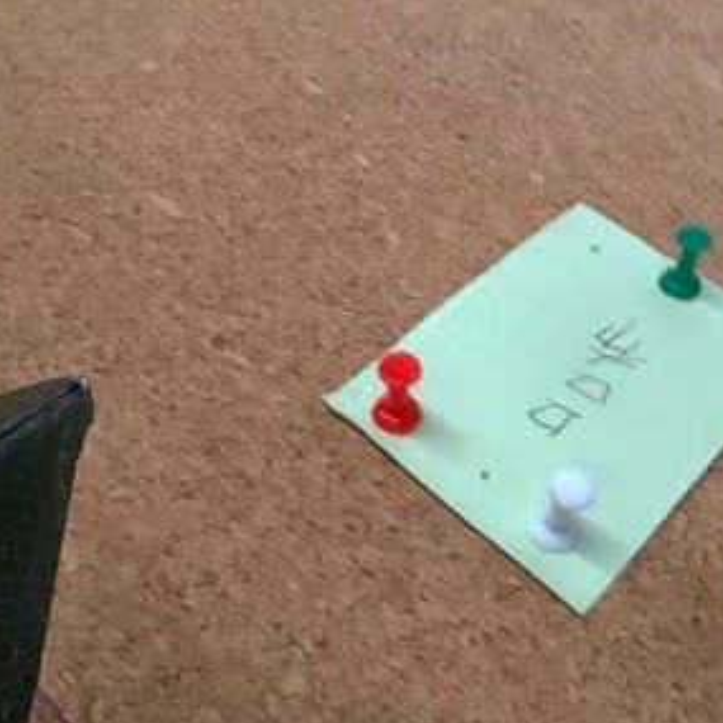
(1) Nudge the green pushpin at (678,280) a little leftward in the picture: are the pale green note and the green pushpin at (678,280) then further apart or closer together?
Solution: closer together
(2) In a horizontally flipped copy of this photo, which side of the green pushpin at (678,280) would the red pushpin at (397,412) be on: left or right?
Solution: right
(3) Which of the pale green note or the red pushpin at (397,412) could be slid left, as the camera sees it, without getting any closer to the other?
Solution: the red pushpin
